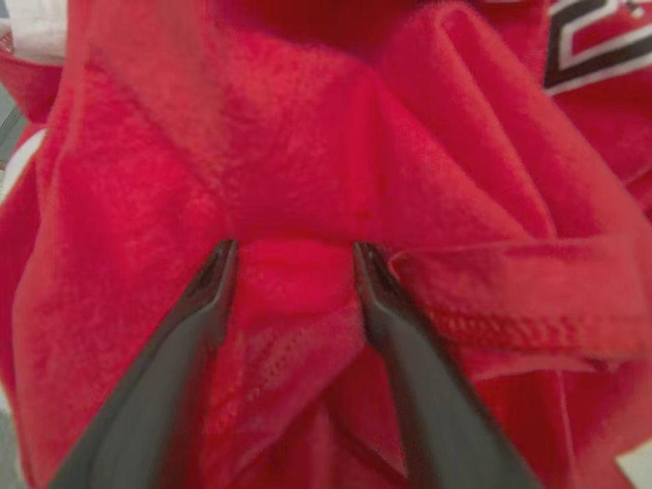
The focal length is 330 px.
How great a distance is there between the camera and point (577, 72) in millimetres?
89

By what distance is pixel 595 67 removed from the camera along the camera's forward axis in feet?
0.282

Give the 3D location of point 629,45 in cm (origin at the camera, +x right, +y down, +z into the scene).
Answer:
(7.0, -4.6, 7.9)

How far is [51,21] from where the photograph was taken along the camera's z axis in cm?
9.6

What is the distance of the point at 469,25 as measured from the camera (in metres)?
0.073

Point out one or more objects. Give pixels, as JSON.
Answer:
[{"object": "red garment", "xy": [327, 122]}]

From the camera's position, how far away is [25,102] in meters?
0.094

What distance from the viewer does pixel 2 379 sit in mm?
73

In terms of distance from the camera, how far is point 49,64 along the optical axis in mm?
89

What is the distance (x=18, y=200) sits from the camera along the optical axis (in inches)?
3.20
